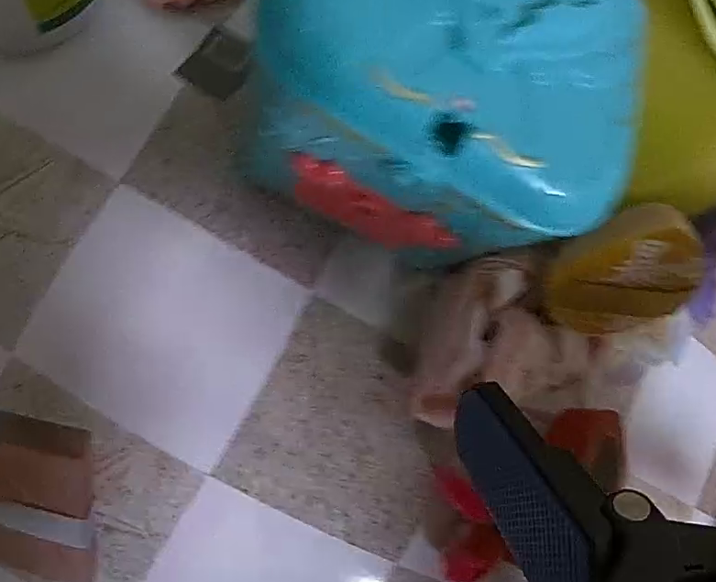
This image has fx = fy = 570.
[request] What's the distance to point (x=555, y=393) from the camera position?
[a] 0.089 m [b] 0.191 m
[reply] [b] 0.191 m
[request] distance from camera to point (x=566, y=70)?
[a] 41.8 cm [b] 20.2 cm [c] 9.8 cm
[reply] [c] 9.8 cm
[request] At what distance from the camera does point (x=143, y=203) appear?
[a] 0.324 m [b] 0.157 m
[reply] [b] 0.157 m
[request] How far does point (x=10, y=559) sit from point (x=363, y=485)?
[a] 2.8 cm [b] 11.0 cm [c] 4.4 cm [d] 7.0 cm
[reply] [b] 11.0 cm
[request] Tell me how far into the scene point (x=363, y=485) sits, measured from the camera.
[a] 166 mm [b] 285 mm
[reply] [a] 166 mm
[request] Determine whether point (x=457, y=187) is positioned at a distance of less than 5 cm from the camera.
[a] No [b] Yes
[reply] [a] No
